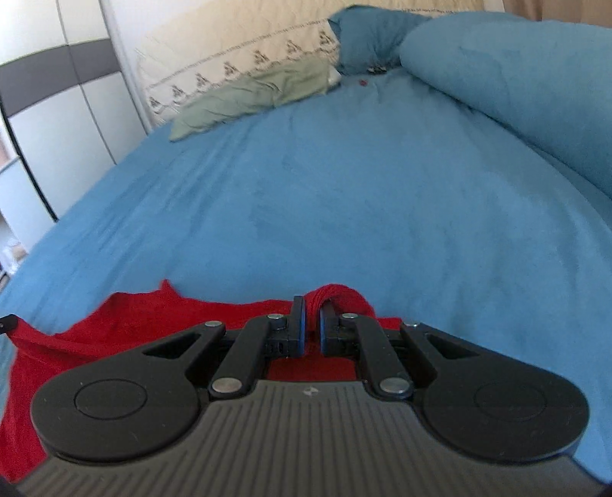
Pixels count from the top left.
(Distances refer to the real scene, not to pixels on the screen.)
The point at <150, 89> and the point at <264, 394> are 1629mm apart.
Between the point at <166, 75> and the point at <236, 400>, the one that comes first in depth is the point at <236, 400>.
The straight-line distance between the point at <200, 32> and the point at <236, 400> is 1537mm.
From where the picture was taken, the point at <264, 394> is about 57mm away.
The point at <150, 89> lies at roughly 1150mm from the camera.
From the camera's viewpoint, the closer of the point at <128, 58> and the point at <334, 14> is the point at <334, 14>.
In the real scene, the point at <128, 58> and the point at <334, 14> are separated by 1168mm, point to point.
